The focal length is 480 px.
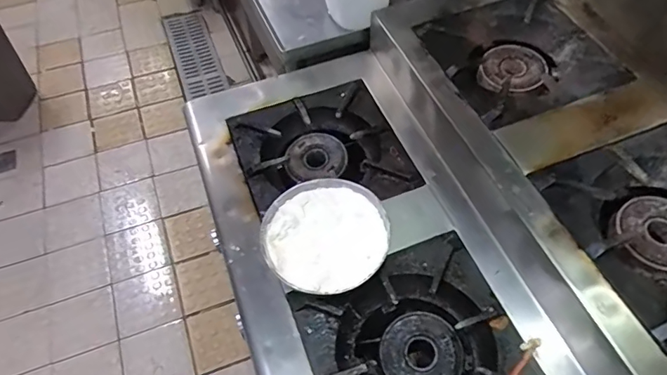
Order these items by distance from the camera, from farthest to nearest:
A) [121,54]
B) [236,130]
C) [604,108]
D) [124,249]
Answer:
1. [121,54]
2. [124,249]
3. [236,130]
4. [604,108]

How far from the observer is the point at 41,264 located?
1.66 m

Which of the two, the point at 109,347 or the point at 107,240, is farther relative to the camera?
the point at 107,240

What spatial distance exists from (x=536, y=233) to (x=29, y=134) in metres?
1.96

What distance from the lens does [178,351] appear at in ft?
4.92

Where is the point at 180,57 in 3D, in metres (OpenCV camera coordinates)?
(-0.732, -0.624, 2.315)

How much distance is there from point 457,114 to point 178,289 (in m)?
1.14

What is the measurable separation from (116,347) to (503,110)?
133.8 cm

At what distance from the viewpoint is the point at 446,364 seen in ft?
2.39

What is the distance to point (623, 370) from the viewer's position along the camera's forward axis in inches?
25.41

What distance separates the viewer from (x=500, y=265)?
0.78 meters

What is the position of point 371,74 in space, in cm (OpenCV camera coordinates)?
(8.3, -24.4, 104.5)

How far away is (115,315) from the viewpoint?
1555mm

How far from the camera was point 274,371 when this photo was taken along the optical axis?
71.5 cm

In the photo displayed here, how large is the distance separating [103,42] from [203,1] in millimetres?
524

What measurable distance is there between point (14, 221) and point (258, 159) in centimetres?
134.0

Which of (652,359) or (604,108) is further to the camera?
(604,108)

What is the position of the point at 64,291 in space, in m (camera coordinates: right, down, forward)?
(-0.881, 0.340, 1.586)

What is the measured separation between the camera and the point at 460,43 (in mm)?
976

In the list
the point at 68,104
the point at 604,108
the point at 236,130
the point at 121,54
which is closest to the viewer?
the point at 604,108

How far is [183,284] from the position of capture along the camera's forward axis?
5.292ft

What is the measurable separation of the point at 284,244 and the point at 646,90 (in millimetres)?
690

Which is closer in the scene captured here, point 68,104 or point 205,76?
point 68,104
